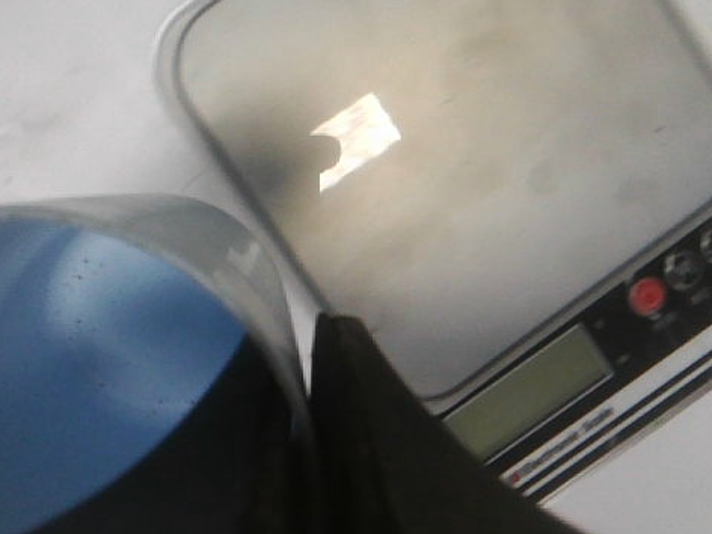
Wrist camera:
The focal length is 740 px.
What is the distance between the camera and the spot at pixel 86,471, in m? That's 0.160 m.
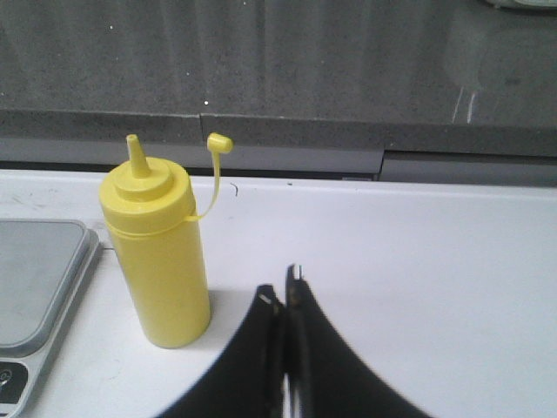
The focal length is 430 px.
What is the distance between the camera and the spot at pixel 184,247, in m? That's 0.305 m.
